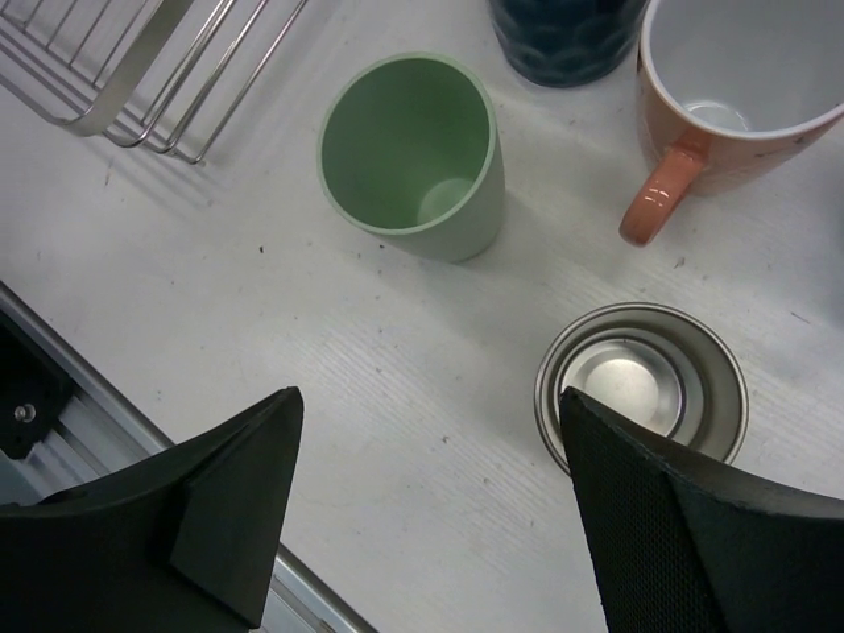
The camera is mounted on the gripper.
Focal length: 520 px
- Which side of the salmon-pink mug at pixel (743, 75) is the midpoint between the matte mint green cup at pixel (412, 168) and the salmon-pink mug at pixel (743, 75), left or right?
= left
- To bring the matte mint green cup at pixel (412, 168) toward the salmon-pink mug at pixel (743, 75), should the gripper drag it leftward in the image?
= no
- If horizontal pixel positions are counted from the image's left edge, is the handle at pixel (683, 161)'s value smaller or larger than the gripper's?
= larger
- For someone behind the camera facing the same way, is the handle at pixel (683, 161) on their right-hand side?
= yes
- If the picture loses rows of pixels from its top, does the handle at pixel (683, 161) outlast the navy mug at pixel (561, 42)?
= yes
